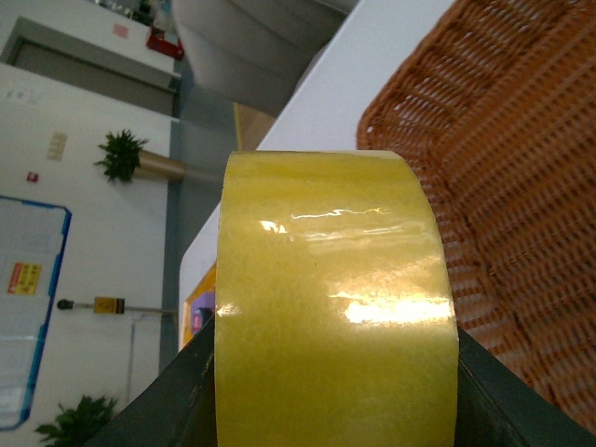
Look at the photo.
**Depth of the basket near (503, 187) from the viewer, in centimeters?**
28 cm

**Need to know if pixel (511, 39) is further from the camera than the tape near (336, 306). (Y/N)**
Y

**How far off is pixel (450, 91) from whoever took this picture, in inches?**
12 in

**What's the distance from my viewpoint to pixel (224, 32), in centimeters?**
115 cm

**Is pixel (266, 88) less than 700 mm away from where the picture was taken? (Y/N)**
N

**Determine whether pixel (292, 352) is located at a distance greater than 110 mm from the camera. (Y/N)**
N

